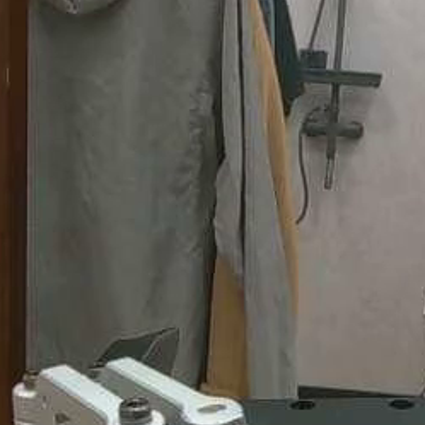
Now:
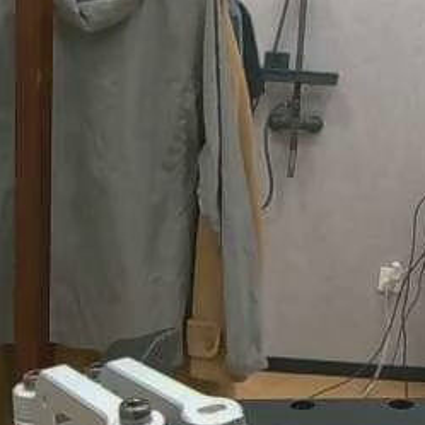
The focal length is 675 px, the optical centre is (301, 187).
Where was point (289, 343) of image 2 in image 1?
[323, 373]
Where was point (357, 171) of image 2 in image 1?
[401, 182]
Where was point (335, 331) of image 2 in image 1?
[375, 359]
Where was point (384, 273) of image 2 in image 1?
out of view
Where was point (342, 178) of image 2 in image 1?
[384, 189]
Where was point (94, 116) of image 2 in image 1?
[84, 124]
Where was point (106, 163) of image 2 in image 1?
[98, 183]
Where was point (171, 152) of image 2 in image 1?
[181, 170]
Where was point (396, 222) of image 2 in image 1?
out of view
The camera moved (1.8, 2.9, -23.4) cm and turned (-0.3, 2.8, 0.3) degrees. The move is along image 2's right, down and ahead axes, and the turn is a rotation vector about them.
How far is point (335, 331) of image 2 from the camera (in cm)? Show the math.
Same point in image 1: (375, 359)
Lens distortion: small
With the camera's turn undone = (375, 359) rotated by (0.3, -2.8, -0.3) degrees = (343, 354)
Parallax in y = 354 - 331 = 23 px
Pixels from centre = 354 - 187 = 167 px
Depth = (focal length * move down - pixels from centre * move ahead) / parallax = (675 * 2.9 - 167 * (-23.4)) / 23 = (1957.5 - (-3907.8)) / 23 = 5865.3 / 23 = 255.0 cm
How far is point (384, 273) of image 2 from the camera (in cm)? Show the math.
Same point in image 1: out of view, so can't triangulate
Estimated depth: about 248.2 cm
